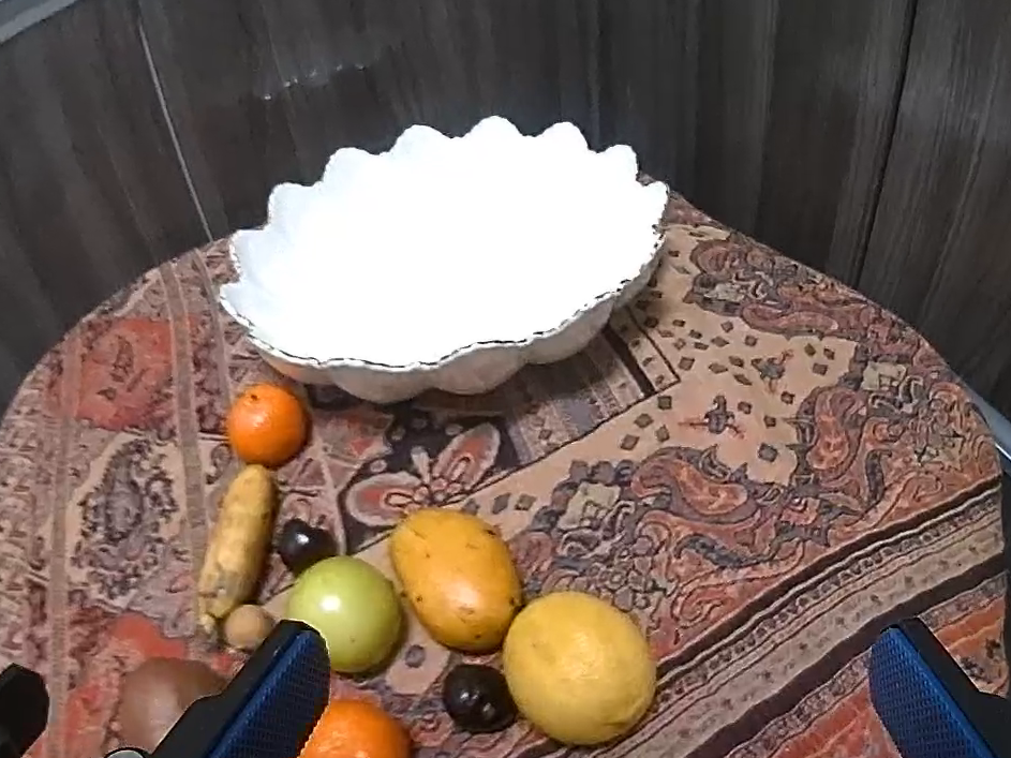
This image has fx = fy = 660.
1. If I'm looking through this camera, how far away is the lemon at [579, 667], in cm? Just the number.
21.7
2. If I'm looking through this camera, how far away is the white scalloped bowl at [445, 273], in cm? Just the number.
44.8
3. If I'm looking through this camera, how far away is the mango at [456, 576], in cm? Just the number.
26.1
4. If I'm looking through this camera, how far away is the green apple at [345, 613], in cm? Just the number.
24.3
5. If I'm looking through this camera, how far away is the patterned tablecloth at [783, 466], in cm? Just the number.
32.9
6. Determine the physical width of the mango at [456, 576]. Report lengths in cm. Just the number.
4.9
